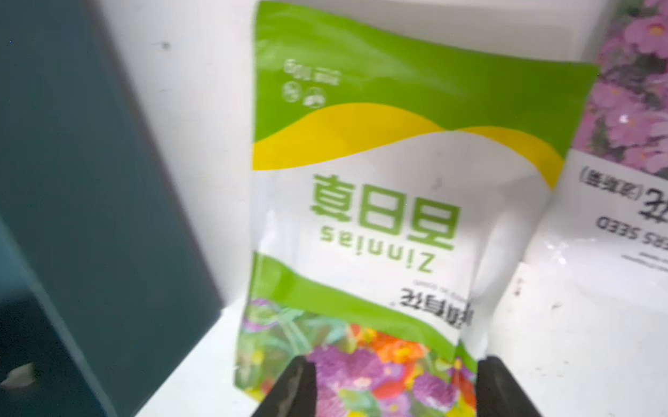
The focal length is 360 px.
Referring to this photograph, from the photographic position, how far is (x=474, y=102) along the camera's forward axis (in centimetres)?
11.2

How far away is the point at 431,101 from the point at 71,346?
138 millimetres

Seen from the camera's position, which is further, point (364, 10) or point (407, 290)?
point (407, 290)

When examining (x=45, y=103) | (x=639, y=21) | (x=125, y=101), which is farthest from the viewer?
(x=125, y=101)

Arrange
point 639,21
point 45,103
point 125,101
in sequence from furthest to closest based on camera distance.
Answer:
point 125,101
point 45,103
point 639,21

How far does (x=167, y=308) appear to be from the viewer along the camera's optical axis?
0.17 m

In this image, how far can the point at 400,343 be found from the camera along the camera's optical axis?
0.15 metres

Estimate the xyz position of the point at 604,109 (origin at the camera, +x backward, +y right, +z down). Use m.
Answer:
(-0.102, 0.087, -0.030)

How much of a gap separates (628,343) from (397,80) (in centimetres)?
13.0

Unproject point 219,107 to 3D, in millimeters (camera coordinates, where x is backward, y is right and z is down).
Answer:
(-150, -45, -39)

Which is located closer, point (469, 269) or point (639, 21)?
point (639, 21)

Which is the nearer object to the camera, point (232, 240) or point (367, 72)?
point (367, 72)

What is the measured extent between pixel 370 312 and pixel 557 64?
0.372 feet

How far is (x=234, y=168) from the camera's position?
0.16 metres

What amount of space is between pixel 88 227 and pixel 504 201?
14.8 cm

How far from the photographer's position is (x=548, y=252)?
0.13 m

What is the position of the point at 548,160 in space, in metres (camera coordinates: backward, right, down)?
(-0.112, 0.073, -0.015)

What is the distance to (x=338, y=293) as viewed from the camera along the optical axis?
158mm

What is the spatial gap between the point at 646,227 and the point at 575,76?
56 millimetres

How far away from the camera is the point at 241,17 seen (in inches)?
5.26

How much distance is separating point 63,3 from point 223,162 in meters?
0.08

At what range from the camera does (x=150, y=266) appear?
0.16 metres

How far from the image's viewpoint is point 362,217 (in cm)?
14.1
